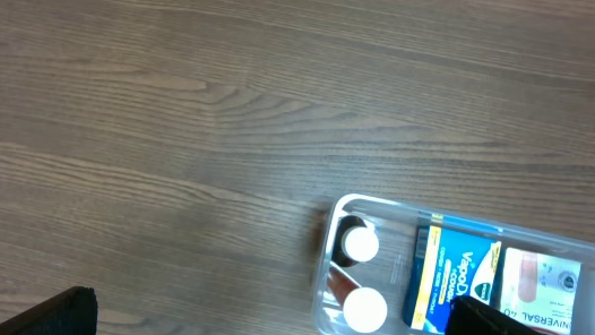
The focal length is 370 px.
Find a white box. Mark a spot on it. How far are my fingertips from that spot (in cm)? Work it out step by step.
Where the fingertips would meet: at (267, 308), depth ≈ 9.5 cm
White box: at (541, 285), depth ≈ 38.8 cm
Forward = object depth − fingertip depth = 38.8 − 9.5 = 29.3 cm
Right of the fingertips ≈ 28.9 cm
Down from the fingertips ≈ 8.0 cm
Straight-line distance = √(forward² + right² + down²) = √(29.3² + 28.9² + 8.0²) = 41.9 cm
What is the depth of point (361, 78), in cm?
45.3
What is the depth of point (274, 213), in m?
0.43
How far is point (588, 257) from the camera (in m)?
0.41
